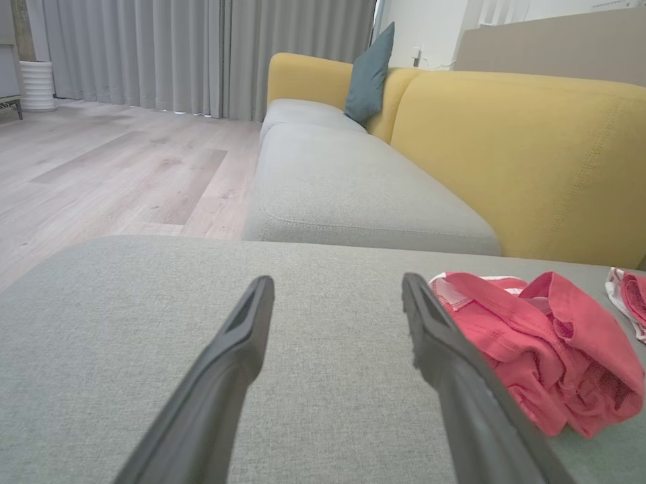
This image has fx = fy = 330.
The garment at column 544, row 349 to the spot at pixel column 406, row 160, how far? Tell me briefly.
They're about 3.5 feet apart.
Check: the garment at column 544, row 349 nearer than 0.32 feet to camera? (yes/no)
no
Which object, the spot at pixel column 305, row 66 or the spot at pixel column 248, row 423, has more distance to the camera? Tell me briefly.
The spot at pixel column 305, row 66.
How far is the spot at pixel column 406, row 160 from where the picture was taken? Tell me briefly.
It's roughly 3.9 feet from the lens.
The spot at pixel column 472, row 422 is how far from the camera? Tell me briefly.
It's 0.2 feet away.
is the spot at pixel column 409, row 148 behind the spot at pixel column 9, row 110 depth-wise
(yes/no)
no
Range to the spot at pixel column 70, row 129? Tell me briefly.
7.5 feet or so.
